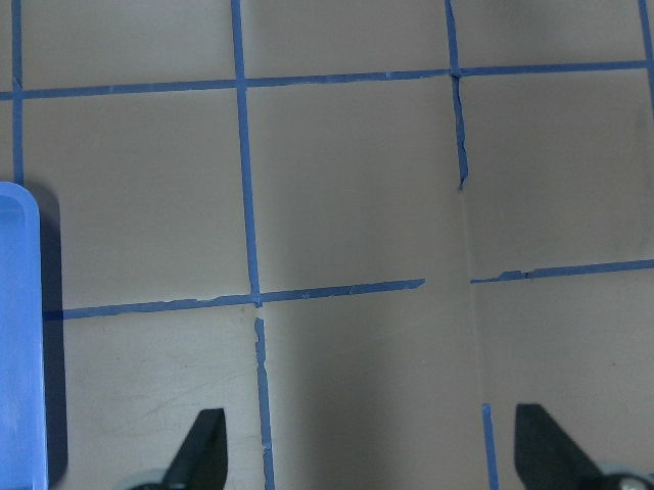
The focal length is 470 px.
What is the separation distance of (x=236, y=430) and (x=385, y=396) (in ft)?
0.532

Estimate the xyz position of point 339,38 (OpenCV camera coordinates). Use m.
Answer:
(0.011, -0.238, 0.540)

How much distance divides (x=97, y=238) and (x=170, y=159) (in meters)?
0.113

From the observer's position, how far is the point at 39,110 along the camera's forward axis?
1.671ft

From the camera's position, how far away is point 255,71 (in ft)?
1.739

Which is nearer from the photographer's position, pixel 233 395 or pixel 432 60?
pixel 233 395

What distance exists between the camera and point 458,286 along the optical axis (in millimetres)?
527

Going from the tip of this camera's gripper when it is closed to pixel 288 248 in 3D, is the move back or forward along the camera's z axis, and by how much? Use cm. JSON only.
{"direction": "forward", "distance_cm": 35.7}

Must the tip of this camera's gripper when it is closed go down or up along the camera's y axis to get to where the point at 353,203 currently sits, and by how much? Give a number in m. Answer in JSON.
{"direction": "up", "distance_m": 0.106}

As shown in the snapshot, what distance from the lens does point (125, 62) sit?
520mm

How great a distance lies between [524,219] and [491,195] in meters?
0.048

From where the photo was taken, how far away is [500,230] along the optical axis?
1.759 feet

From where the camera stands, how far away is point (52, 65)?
51.4cm

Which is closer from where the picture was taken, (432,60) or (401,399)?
(401,399)

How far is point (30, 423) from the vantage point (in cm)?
48.1

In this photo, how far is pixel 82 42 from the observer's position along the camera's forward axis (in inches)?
20.41

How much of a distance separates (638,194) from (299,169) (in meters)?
0.395

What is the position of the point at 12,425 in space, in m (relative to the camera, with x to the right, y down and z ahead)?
(-0.323, 0.182, 0.481)

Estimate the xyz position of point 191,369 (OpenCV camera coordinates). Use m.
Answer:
(-0.146, 0.129, 0.500)

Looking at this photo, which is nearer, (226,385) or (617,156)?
(226,385)

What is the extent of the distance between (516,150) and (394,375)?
0.290m

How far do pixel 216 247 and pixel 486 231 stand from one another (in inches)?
11.87

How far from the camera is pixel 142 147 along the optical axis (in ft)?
1.688

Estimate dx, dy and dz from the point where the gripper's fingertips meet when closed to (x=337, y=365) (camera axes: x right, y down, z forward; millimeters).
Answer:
(-4, 71, 351)

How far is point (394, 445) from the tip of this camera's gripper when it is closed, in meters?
0.386
